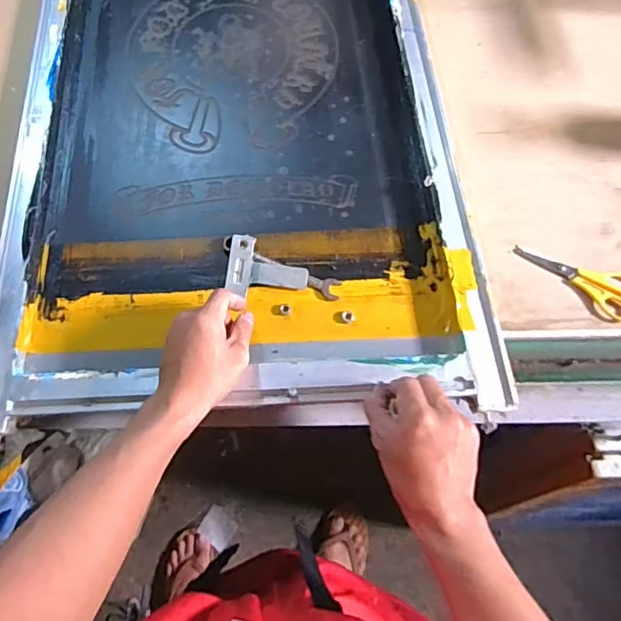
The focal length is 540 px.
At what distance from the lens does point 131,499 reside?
0.452m

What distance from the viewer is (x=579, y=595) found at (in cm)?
141.1

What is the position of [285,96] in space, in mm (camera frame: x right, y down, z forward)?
(-35, -290, 680)

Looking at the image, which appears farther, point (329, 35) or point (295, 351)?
point (329, 35)

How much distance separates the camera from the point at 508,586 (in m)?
0.467

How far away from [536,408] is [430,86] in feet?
1.284

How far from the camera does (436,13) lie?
28.51 inches

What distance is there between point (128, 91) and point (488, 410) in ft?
1.878

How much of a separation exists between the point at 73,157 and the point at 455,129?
48.2cm

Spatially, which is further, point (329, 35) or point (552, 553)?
point (552, 553)

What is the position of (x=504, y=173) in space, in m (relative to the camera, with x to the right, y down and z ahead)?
(0.229, -0.170, 0.657)

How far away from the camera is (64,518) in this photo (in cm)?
41.6

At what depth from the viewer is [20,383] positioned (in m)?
0.537

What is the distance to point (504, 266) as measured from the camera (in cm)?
63.2

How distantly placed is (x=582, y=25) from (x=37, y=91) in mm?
760

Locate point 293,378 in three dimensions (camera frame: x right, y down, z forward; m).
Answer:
(-0.021, 0.061, 0.560)

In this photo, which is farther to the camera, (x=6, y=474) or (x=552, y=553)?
(x=552, y=553)

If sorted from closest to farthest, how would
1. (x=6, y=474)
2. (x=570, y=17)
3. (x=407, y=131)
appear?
(x=407, y=131)
(x=570, y=17)
(x=6, y=474)

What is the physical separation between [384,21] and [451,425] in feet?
1.764

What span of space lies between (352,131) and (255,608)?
0.506 meters

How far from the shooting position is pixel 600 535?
1.497 meters

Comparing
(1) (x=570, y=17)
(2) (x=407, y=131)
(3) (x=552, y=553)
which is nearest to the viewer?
(2) (x=407, y=131)

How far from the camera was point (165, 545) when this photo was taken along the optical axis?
1.377 m
